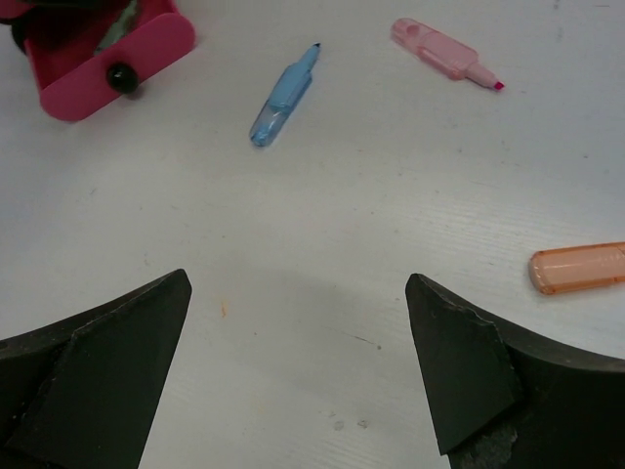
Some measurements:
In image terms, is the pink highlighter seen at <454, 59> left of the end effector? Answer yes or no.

No

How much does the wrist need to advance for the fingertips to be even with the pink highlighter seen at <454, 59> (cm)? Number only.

22.7

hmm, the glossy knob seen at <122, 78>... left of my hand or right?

left

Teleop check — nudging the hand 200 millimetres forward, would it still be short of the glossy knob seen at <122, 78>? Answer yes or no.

Yes

